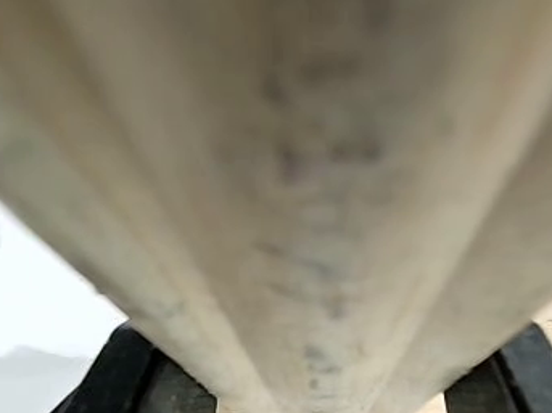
I want to know how far the surface at (473, 55) is from the camera. Answer in cm. Just the number.
Answer:
2.9
Report the depth value at the surface at (5, 383). Answer in cm. Just the number.
Answer:
17.3
What depth would a depth sensor at the camera report for the surface at (8, 264) in cm? Just the number.
Answer:
20.4
depth from camera for the surface at (514, 116)
Answer in cm. Just the number.
Answer:
3.3
What distance is the surface at (430, 335) from the camera at in cm? Just the number.
Answer:
5.8
What is the direct line distance between the surface at (546, 82) and the surface at (430, 335) in cm? Just the number.
Answer:
3.6
I want to know how far the surface at (546, 82) is from the camera. Answer in cm. Just the number.
Answer:
3.1
What distance is the surface at (164, 20) from the camera at in cm? Just the number.
Answer:
3.2
